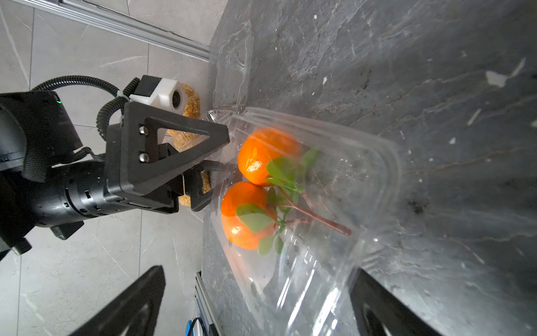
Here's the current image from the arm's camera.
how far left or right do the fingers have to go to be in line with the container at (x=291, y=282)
3.6 cm to the right
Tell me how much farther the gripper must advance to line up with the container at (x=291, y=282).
7.3 cm
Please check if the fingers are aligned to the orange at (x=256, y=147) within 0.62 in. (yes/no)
no
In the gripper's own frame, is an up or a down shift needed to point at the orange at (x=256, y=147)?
up
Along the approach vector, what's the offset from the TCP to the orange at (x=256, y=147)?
10.2 cm
